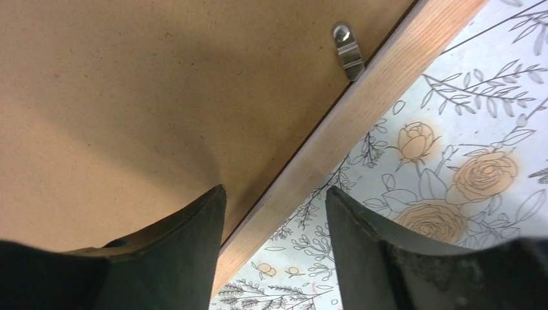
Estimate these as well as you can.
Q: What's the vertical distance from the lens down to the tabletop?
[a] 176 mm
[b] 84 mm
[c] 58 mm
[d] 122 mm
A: [d]
